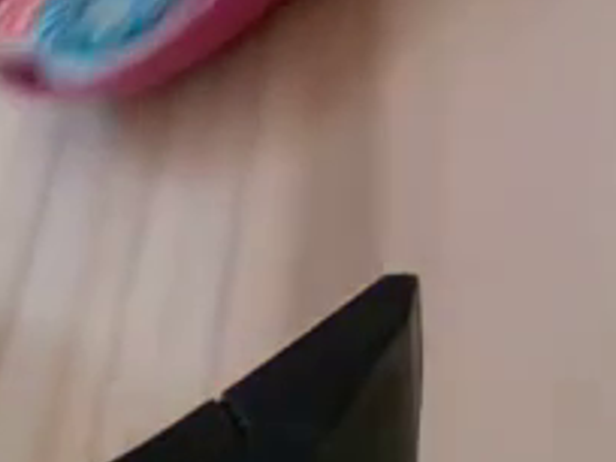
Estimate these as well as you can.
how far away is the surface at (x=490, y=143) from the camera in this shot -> 21.1 cm
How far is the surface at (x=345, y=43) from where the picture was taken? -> 26.2 cm
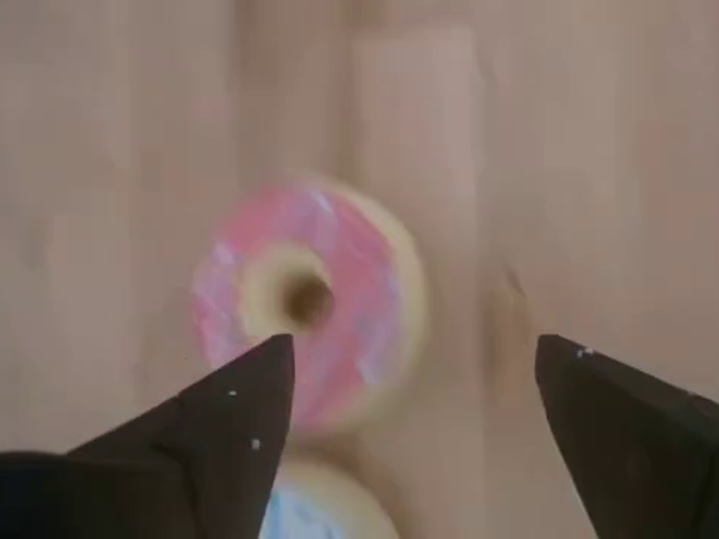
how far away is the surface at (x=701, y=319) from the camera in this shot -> 14.7 cm
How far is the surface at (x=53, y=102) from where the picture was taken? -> 21.5 cm
